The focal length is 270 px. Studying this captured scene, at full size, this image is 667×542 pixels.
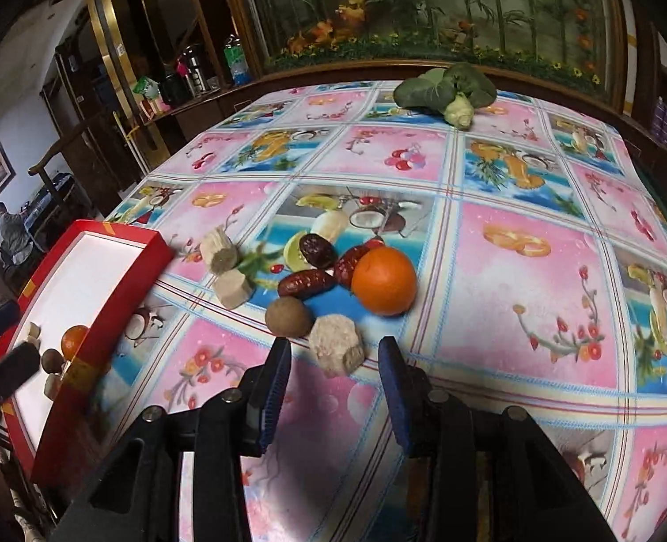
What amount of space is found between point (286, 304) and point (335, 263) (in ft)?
0.122

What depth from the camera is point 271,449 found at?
0.341 feet

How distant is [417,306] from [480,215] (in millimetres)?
94

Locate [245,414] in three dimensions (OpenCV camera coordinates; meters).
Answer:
(-0.026, 0.043, 0.070)

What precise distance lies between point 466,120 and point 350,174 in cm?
17.5

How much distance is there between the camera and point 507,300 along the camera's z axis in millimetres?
131

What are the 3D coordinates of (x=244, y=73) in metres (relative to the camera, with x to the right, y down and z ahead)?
(-0.463, -1.040, 1.098)

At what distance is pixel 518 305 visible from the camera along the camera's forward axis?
0.418 feet

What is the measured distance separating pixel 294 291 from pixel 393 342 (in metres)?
0.064

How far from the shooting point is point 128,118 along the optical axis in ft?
4.810

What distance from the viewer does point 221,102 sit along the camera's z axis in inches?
45.52

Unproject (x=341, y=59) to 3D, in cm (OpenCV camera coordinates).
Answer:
(3.8, -97.0, 97.1)

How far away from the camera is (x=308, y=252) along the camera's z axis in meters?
0.164

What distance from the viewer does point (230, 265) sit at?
0.595 feet

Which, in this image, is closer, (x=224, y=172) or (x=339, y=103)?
(x=224, y=172)

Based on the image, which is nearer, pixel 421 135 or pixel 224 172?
pixel 421 135

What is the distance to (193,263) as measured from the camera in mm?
200

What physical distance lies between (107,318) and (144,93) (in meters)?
2.000

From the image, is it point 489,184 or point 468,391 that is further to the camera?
point 489,184

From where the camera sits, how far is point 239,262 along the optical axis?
18.9cm

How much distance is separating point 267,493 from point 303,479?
1.9 centimetres

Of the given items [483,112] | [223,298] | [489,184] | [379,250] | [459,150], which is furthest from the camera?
[483,112]

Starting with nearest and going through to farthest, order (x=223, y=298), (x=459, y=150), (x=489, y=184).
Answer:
(x=223, y=298), (x=489, y=184), (x=459, y=150)
